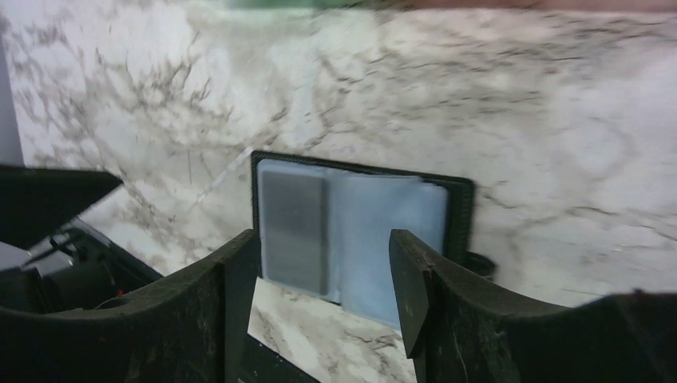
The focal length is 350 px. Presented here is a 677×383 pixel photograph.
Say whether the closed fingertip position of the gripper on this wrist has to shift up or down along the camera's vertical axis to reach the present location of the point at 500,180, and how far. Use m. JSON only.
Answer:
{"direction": "up", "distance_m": 0.025}

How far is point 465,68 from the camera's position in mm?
171

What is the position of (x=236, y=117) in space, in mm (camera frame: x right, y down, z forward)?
(-79, -58, 262)

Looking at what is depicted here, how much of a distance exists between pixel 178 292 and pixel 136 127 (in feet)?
1.041

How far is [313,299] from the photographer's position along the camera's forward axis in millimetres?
264

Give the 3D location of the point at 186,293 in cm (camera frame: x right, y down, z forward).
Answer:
(-3.6, 2.3, 8.0)

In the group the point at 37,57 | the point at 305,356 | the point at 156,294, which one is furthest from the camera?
the point at 37,57

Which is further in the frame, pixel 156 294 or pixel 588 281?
pixel 588 281

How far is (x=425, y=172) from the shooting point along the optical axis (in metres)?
0.194

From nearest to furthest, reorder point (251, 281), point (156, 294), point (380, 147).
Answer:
point (156, 294) → point (251, 281) → point (380, 147)

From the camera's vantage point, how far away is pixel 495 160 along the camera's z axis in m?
0.174

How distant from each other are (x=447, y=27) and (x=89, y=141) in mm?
411

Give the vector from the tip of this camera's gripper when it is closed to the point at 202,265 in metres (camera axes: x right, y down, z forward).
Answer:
(-0.034, 0.003, -0.048)

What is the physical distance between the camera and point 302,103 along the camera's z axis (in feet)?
0.747

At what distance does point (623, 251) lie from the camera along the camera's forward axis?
0.505 feet

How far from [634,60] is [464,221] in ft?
0.323

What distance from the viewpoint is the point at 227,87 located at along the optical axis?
0.260m

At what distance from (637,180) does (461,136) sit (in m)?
0.076

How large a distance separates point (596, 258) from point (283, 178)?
0.183 m

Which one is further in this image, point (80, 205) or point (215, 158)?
point (215, 158)

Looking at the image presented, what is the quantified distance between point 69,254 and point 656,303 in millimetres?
591

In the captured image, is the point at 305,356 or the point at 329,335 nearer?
the point at 329,335

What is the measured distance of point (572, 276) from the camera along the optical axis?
16.7cm

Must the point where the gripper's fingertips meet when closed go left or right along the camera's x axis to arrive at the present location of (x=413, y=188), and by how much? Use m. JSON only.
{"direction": "right", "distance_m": 0.047}

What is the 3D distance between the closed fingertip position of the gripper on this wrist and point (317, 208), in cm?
8.2

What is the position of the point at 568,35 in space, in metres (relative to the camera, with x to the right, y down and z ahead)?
(0.098, -0.068, 0.147)

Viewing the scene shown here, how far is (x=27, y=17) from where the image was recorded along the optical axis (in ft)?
1.326
